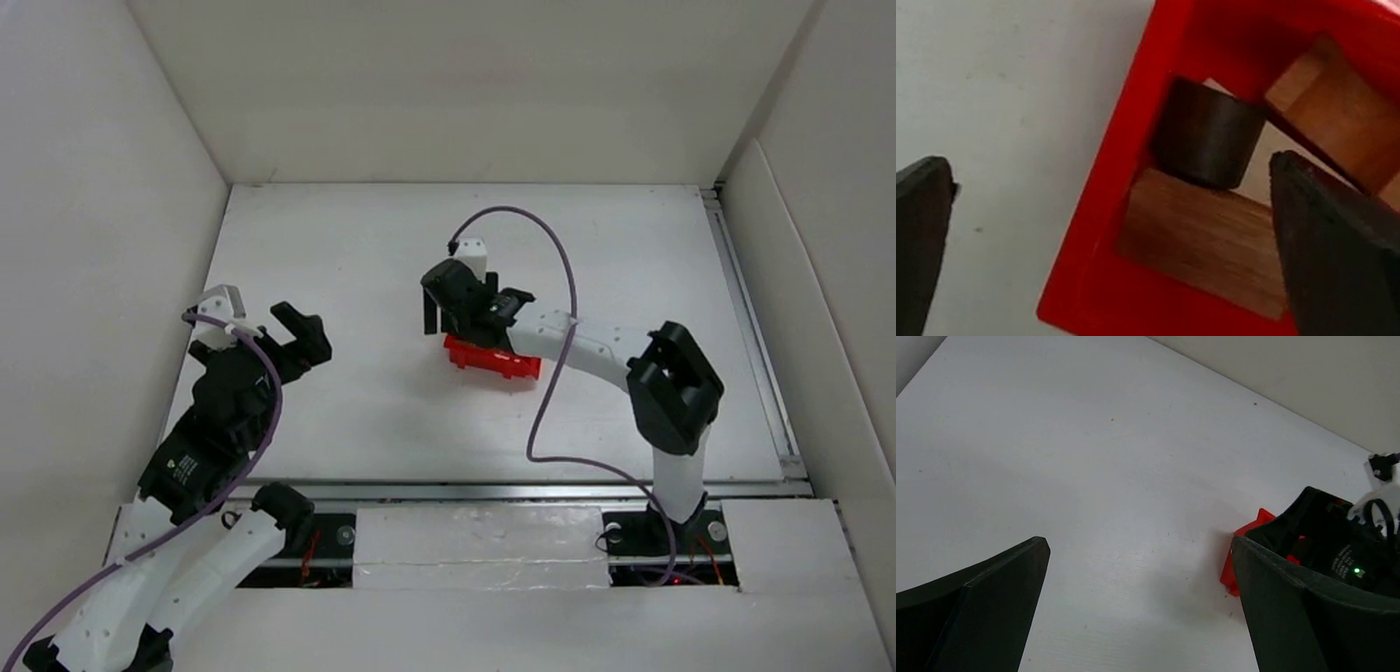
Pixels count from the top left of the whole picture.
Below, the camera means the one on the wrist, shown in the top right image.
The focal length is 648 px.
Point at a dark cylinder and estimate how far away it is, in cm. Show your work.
Pixel: (1205, 136)
Edges: (1189, 181), (1221, 92)
Size in pixels = √((1221 - 1189)² + (181 - 92)²) = 95 px
True size ≈ 3.2 cm
Depth = focal length × true size / size in pixels = 648 × 3.2 / 95 = 21.8 cm
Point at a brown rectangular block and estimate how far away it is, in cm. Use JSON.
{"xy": [1203, 243], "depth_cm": 20.8}
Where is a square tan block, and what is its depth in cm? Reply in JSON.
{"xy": [1350, 120], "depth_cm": 21.8}
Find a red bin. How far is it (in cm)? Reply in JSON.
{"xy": [1097, 299], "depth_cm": 18.8}
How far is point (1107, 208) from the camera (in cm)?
17.9
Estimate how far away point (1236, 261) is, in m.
0.206
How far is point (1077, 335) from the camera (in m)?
0.182
